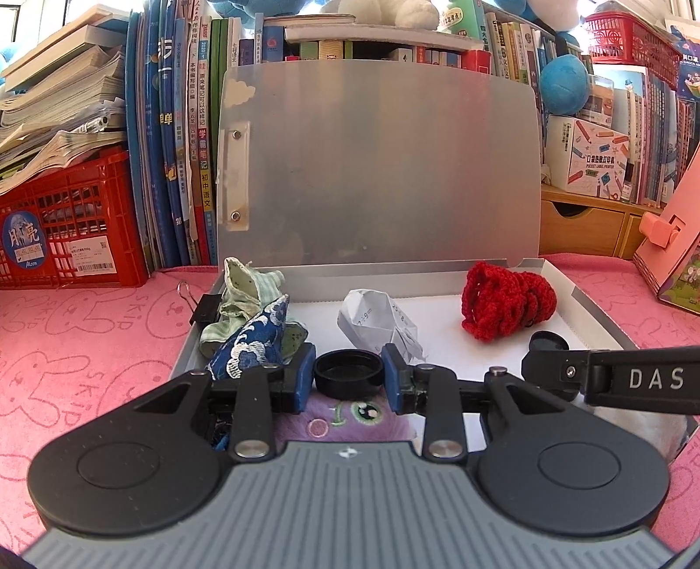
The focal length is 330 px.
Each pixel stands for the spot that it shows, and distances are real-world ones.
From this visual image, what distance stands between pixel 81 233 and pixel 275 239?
0.720 feet

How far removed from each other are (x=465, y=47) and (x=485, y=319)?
270 millimetres

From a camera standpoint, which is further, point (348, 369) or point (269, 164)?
point (269, 164)

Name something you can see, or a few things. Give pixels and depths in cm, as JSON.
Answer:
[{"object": "lid", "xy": [376, 162], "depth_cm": 28.7}, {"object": "pink desk", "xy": [88, 333], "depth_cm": 21.3}, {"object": "binder clip", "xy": [208, 309], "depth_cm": 19.9}, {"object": "black cap", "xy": [349, 370], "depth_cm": 14.9}, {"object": "purple plush", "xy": [350, 416], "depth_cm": 13.2}, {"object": "open grey box", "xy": [582, 302], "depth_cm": 22.4}]

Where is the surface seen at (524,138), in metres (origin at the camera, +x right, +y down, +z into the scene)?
(0.177, -0.139, 0.278)

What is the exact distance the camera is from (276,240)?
11.24 inches

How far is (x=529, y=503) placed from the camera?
4.0cm

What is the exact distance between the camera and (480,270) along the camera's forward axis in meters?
0.231

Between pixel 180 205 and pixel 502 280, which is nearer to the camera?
pixel 502 280

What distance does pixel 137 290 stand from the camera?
10.86 inches

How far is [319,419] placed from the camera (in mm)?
130

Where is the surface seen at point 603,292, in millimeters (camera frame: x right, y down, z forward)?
(294, 20, 294)

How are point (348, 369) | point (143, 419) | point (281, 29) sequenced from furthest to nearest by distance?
1. point (281, 29)
2. point (348, 369)
3. point (143, 419)

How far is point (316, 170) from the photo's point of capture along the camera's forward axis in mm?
283

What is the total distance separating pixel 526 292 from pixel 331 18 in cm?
31.0

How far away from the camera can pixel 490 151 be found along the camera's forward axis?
0.935 feet

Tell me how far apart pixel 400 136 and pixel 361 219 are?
87 millimetres

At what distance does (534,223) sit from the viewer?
294 millimetres
